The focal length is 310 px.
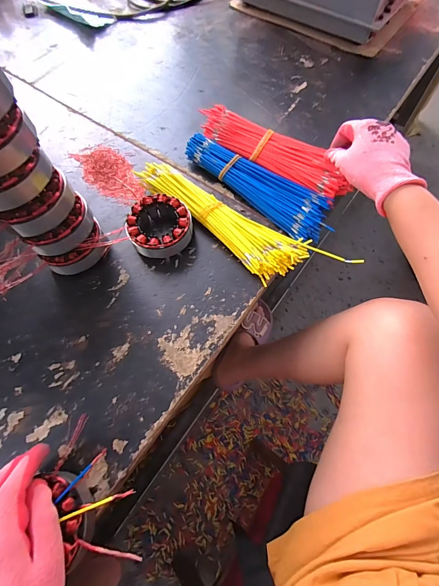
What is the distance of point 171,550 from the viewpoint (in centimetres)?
74.3

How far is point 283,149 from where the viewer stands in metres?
0.469

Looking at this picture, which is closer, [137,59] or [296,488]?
[296,488]

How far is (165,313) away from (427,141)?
1389 millimetres

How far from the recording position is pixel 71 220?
366mm

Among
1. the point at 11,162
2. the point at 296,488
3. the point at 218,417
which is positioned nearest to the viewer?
the point at 11,162

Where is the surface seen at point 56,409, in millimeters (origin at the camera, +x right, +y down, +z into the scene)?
(-186, 132, 350)

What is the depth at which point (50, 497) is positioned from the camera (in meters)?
0.273

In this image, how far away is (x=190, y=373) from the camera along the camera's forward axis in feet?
1.185

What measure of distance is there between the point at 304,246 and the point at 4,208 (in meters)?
0.348

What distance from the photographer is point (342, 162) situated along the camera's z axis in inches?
14.91

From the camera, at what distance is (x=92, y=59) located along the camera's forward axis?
24.40 inches

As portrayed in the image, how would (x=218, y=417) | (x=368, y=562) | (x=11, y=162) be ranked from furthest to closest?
(x=218, y=417) → (x=368, y=562) → (x=11, y=162)

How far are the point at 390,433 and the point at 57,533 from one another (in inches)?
14.10

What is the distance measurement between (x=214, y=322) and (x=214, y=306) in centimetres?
2.2

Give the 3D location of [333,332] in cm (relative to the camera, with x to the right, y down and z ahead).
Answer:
(17.1, 6.0, 45.4)

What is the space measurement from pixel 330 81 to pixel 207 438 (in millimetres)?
872

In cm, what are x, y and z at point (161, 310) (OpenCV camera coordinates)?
(-7.5, 2.3, 39.6)

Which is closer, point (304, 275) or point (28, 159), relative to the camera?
point (28, 159)

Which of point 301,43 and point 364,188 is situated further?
point 301,43

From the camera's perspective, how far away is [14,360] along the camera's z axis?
37.7cm

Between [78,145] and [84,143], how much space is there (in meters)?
0.010

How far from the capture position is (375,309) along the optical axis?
15.98 inches
